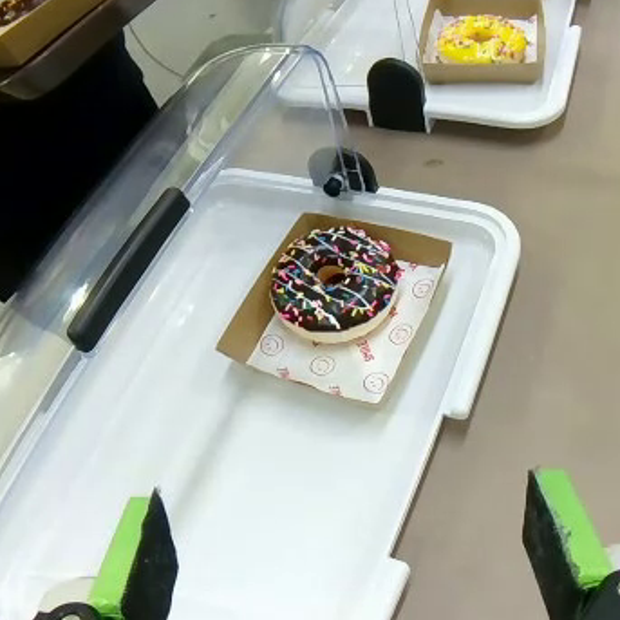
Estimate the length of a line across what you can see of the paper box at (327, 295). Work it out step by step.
True size ≈ 12.5 cm
Edge pixels: (263, 271), (416, 330)
Size in the image = √((416 − 263)² + (330 − 271)²) = 164 px
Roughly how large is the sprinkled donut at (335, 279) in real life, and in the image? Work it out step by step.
True size ≈ 9.0 cm
Edge pixels: (272, 284), (394, 284)
Size in the image = 394 − 272 = 122 px
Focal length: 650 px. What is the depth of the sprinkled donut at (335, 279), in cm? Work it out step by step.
Depth = focal length × true size ÷ size in the image = 650 × 9.0 ÷ 122 = 48.0 cm
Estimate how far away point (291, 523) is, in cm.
40.3
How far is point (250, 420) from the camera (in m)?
0.454
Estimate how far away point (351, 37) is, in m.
0.714
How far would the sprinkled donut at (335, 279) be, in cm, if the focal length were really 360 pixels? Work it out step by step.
Depth = focal length × true size ÷ size in the image = 360 × 9.0 ÷ 122 = 26.6 cm
